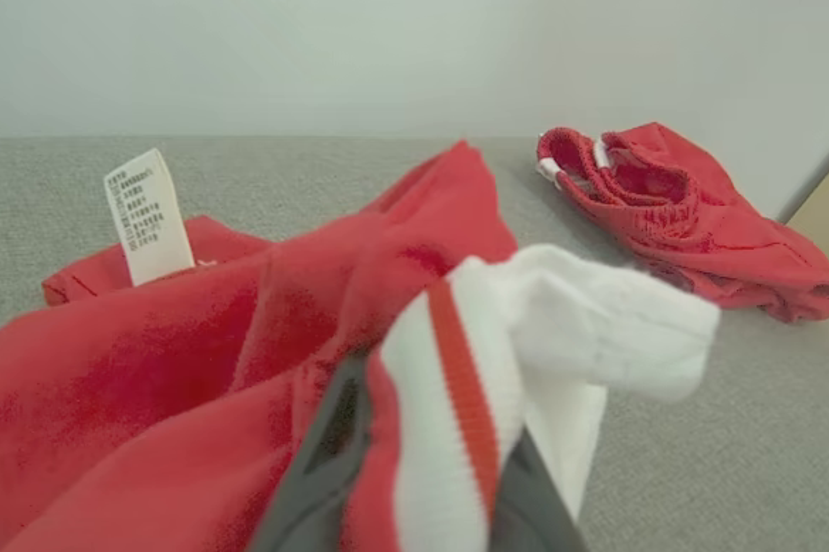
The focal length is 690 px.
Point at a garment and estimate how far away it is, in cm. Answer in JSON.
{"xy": [640, 178], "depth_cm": 39.4}
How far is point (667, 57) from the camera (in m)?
0.75
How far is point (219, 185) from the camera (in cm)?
30.5
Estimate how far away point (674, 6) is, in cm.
70.0
